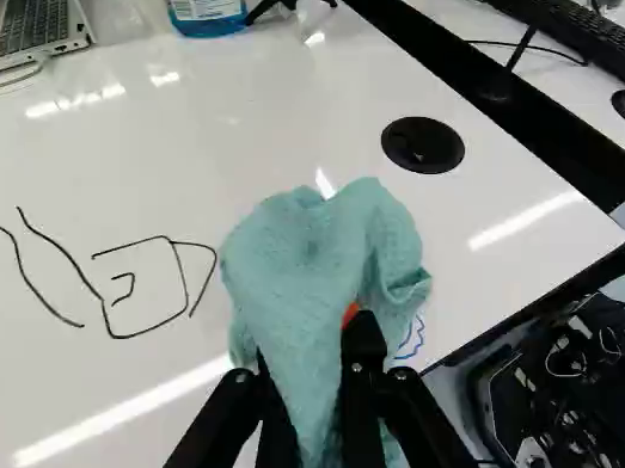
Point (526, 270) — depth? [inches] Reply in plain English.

Point (526, 270) is at a depth of 9.0 inches.

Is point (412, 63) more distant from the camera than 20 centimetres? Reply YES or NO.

YES

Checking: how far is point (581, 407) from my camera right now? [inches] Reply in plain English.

The distance from the camera to point (581, 407) is 25.4 inches.

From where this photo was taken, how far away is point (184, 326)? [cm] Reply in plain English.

Point (184, 326) appears at a camera distance of 21.0 centimetres.

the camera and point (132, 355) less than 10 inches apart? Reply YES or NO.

YES

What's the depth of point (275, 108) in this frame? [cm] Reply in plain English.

Point (275, 108) sits 35.0 centimetres from the camera.

